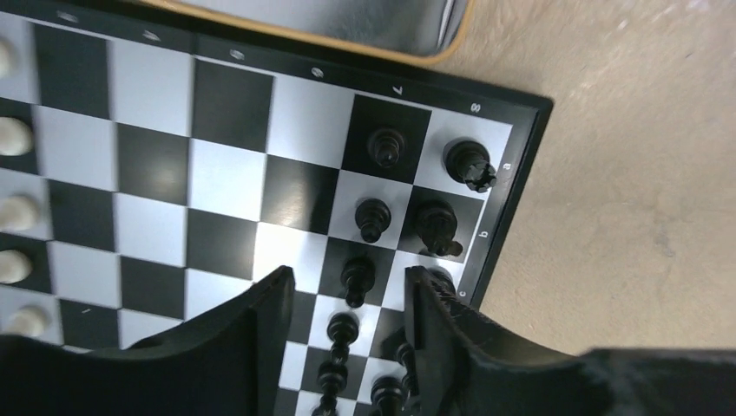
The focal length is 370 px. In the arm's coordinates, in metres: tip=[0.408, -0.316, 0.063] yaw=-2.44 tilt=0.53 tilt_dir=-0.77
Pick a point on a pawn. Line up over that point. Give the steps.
Pawn: at (371, 212)
Going straight down, the gripper lands at: (359, 251)
Error right in the image: about 0.005 m
Error up in the image: about 0.020 m
Image right, in the arm's axes = (cos(yaw), sin(yaw)) = (cos(-2.44), sin(-2.44)) = (-0.764, -0.645)
Image up, in the arm's axes = (-sin(yaw), cos(yaw)) = (0.645, -0.764)
Move = error right * image right + error up * image up = 0.005 * (-0.764, -0.645) + 0.020 * (0.645, -0.764) = (0.009, -0.019) m
Goal = tip + move = (0.408, -0.316) + (0.009, -0.019) = (0.417, -0.335) m
Length of the move = sqrt(0.009^2 + (-0.019)^2) = 0.021 m
Lined up before moving (within 0.02 m)? 0.021 >= 0.02, so no
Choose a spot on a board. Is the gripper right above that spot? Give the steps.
Board: at (198, 173)
Going straight down, the gripper lands at: (359, 251)
Error right in the image: about -0.069 m
Error up in the image: about 0.036 m
Image right, in the arm's axes = (cos(yaw), sin(yaw)) = (cos(-2.44), sin(-2.44)) = (-0.764, -0.645)
Image up, in the arm's axes = (-sin(yaw), cos(yaw)) = (0.645, -0.764)
Move = error right * image right + error up * image up = -0.069 * (-0.764, -0.645) + 0.036 * (0.645, -0.764) = (0.076, 0.017) m
Goal = tip + move = (0.408, -0.316) + (0.076, 0.017) = (0.484, -0.299) m
Length of the move = sqrt(0.076^2 + 0.017^2) = 0.078 m
Lined up (within 0.02 m)? 0.078 >= 0.02, so no
